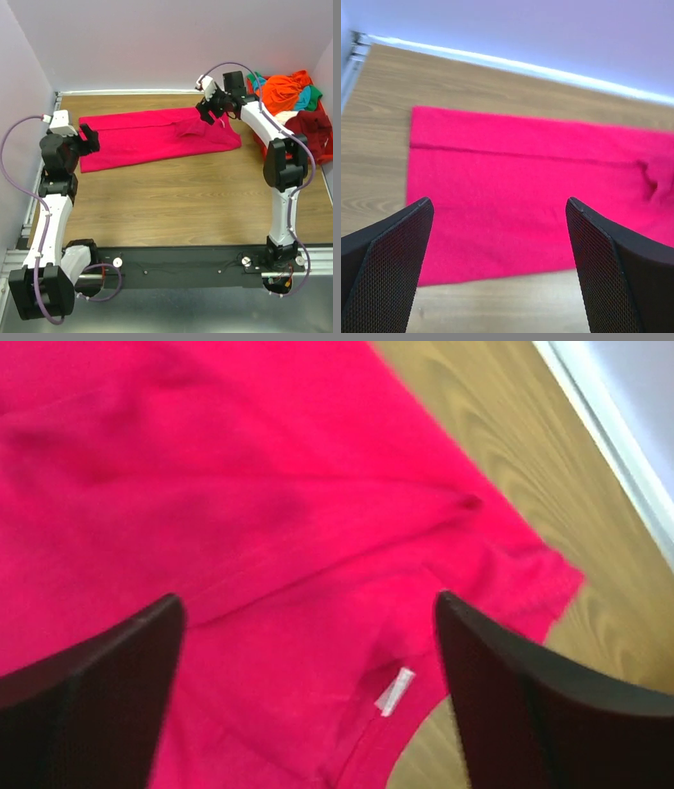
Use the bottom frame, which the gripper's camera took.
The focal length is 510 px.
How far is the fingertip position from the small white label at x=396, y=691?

Measured at the fingertips, my distance to the small white label at x=396, y=691 is 143 mm.

